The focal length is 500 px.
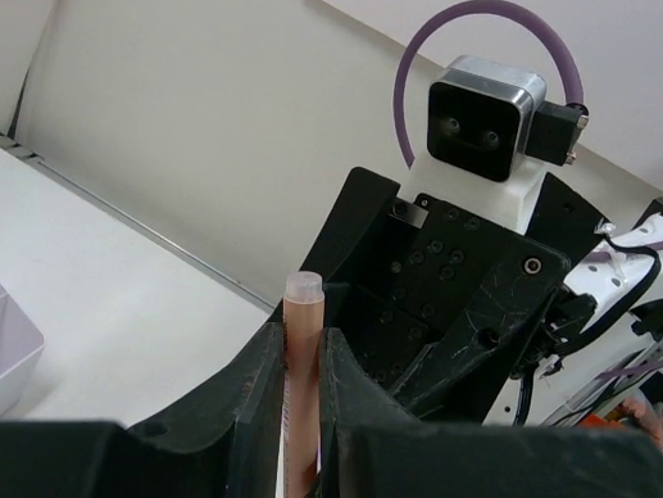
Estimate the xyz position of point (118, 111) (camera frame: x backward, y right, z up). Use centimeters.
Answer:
(-80.6, -34.2, 22.1)

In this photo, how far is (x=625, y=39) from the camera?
63.2 cm

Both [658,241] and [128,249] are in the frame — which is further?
[128,249]

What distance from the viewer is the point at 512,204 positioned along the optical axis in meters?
0.207

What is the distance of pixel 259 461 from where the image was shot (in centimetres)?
8.9

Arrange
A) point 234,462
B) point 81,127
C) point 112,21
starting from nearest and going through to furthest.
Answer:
1. point 234,462
2. point 112,21
3. point 81,127

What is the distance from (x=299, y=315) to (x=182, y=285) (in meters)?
0.611

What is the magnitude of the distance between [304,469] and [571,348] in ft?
0.795

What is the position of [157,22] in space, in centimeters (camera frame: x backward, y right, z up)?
(-75.5, -26.0, 33.7)

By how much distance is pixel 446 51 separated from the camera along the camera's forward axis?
2.252ft

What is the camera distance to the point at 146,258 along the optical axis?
0.712m

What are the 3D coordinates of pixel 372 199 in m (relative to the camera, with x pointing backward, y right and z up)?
(-0.216, 0.017, 0.021)

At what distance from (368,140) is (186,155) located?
29.7cm

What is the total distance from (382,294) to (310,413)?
8.7cm

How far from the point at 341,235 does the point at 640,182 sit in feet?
2.159

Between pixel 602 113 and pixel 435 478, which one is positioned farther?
pixel 602 113

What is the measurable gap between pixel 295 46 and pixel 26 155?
0.456 metres

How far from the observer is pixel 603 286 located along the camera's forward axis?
1.174 ft

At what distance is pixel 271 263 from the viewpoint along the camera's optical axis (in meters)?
0.879

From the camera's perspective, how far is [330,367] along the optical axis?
10.5 cm

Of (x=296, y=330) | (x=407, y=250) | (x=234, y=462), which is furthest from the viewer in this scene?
(x=407, y=250)

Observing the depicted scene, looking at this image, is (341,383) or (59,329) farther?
(59,329)

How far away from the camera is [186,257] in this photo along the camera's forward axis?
2.591 feet
